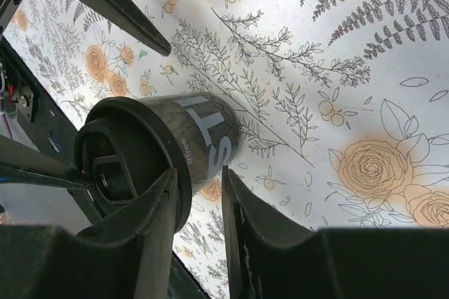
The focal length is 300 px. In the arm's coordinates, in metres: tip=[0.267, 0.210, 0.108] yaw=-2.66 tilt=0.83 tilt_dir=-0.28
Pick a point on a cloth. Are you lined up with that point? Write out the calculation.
Cloth: pixel (321, 42)
Going straight down, the gripper lands at: (282, 129)
Error right in the image ≈ 0.021 m
Error up in the image ≈ 0.061 m
Image right, in the arm's axes = (cos(yaw), sin(yaw)) = (cos(-2.66), sin(-2.66)) = (-0.886, -0.463)
Image up, in the arm's axes = (-sin(yaw), cos(yaw)) = (0.463, -0.886)
Move = error right × image right + error up × image up = 0.021 × (-0.886, -0.463) + 0.061 × (0.463, -0.886) = (0.010, -0.064) m
New position = tip + move = (0.267, 0.210) + (0.010, -0.064) = (0.277, 0.146) m
Length of the move = √(0.010² + (-0.064)²) = 0.065 m
Lined up (within 0.02 m)? 0.065 ≥ 0.02, so no
